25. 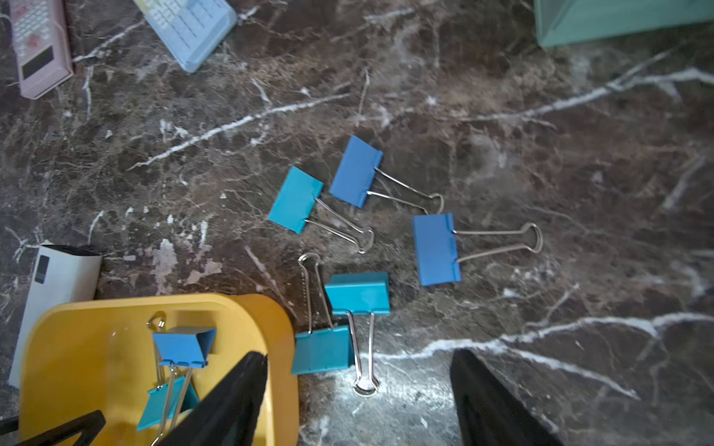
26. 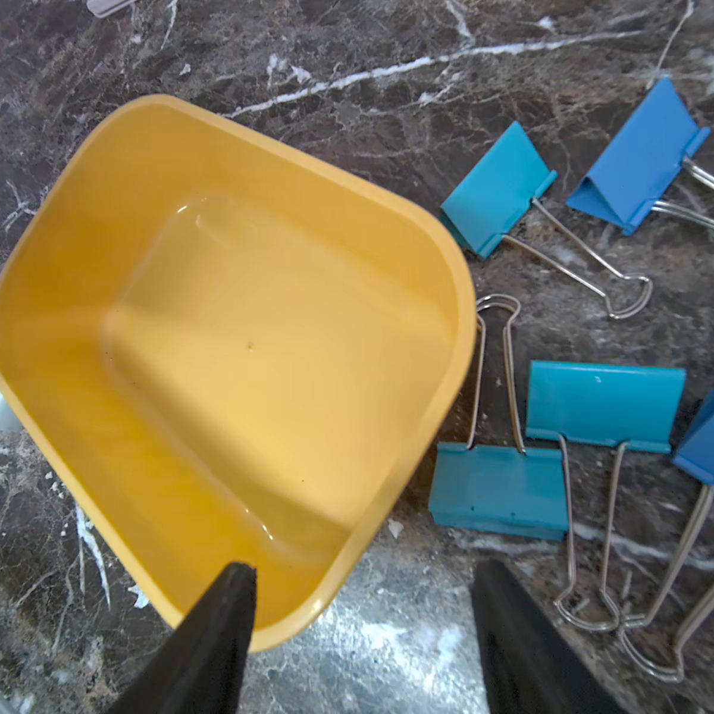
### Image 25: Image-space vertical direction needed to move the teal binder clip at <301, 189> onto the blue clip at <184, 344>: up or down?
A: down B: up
A

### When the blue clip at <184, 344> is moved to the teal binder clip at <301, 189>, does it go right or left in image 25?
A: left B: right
B

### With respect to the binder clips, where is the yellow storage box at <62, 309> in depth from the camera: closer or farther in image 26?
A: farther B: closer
A

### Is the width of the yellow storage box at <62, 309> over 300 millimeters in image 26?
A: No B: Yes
A

